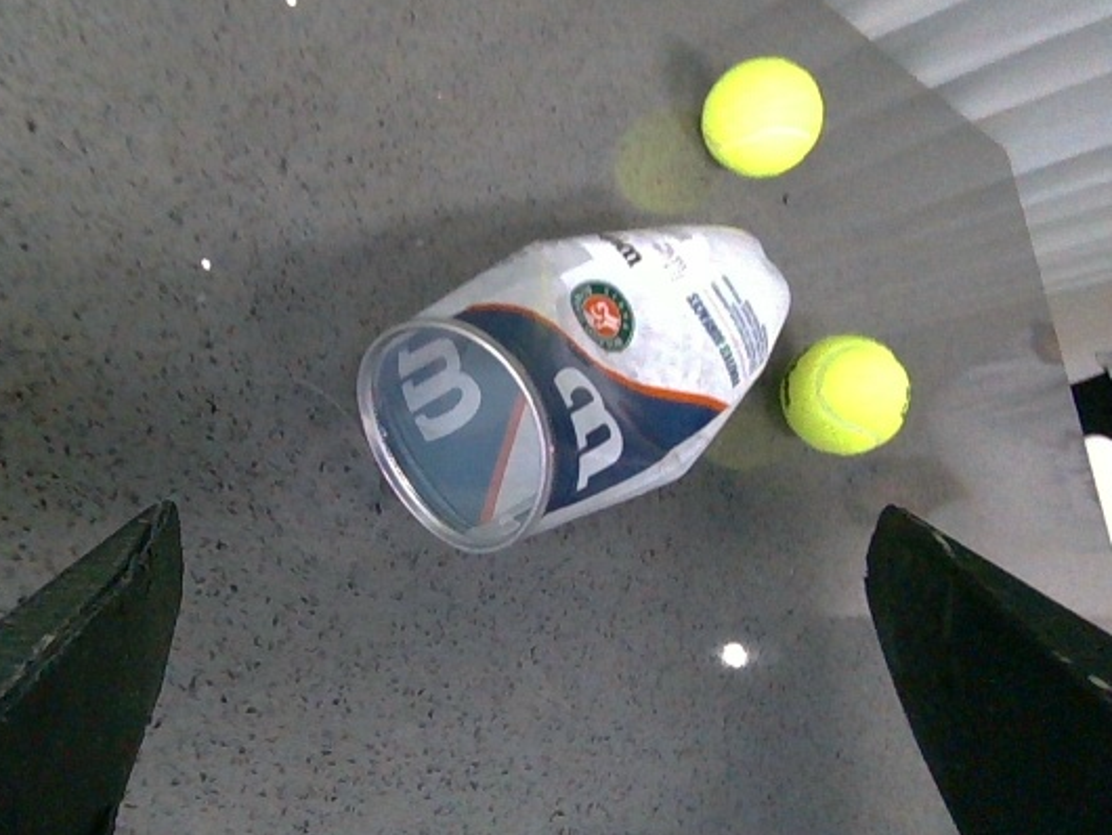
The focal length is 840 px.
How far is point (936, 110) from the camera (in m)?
0.893
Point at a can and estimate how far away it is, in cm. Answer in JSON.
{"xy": [569, 382], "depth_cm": 25.0}
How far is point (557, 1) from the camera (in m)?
0.433
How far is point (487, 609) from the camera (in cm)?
30.1
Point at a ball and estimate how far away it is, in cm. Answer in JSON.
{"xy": [764, 110], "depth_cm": 46.2}
